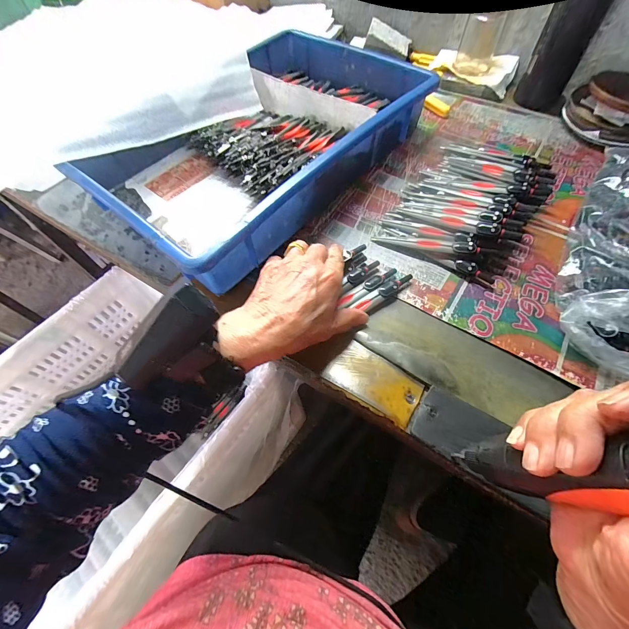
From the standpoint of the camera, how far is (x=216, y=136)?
412 millimetres

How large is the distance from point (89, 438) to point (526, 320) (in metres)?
0.381

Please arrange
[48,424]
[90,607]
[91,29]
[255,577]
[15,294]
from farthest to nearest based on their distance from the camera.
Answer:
[15,294] > [91,29] > [90,607] > [255,577] > [48,424]

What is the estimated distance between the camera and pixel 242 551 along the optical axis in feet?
1.080

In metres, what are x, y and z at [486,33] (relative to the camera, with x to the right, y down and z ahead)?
(0.272, -0.444, 0.488)

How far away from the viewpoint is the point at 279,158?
35.6 centimetres

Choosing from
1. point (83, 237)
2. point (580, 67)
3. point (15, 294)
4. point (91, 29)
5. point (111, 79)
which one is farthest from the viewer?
point (15, 294)

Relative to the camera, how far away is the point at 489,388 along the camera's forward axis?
0.278 m

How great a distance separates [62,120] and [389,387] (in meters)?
0.947

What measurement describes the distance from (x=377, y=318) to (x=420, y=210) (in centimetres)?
14.7

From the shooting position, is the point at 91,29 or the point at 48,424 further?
the point at 91,29

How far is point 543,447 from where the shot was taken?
0.144 m

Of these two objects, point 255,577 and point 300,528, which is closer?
point 255,577

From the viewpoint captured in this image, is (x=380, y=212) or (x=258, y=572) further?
(x=380, y=212)

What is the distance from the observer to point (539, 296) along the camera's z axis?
1.059 feet

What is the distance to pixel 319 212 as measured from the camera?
0.392 metres

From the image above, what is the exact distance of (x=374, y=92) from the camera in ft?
1.563

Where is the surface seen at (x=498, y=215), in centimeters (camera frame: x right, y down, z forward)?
(19.4, -10.4, 32.5)

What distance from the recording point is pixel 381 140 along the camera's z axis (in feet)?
1.355

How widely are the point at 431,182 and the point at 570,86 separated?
34.3 centimetres

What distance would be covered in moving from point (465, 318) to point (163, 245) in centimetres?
29.9

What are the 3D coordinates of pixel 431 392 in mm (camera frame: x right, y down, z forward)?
(102, 69, 270)

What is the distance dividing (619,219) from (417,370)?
0.292 metres
